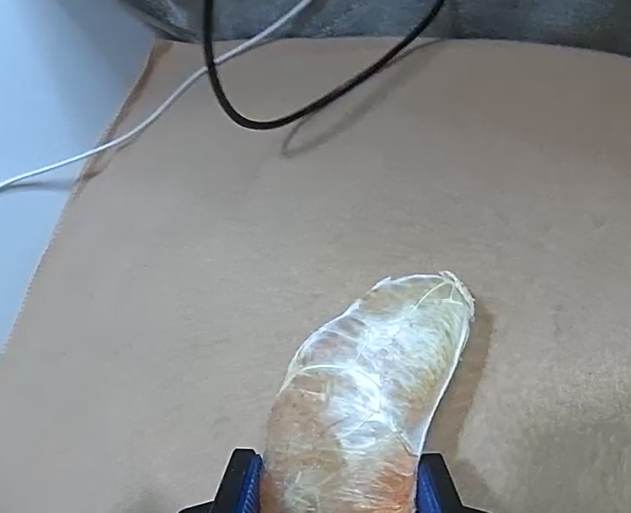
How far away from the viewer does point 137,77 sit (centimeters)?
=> 33.0 cm
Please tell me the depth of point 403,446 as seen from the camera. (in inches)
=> 4.2 in
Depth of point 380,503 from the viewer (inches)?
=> 4.0 in
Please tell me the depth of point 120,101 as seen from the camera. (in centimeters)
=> 32.7 cm
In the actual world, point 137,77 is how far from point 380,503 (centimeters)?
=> 32.0 cm
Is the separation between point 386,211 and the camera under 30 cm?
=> yes
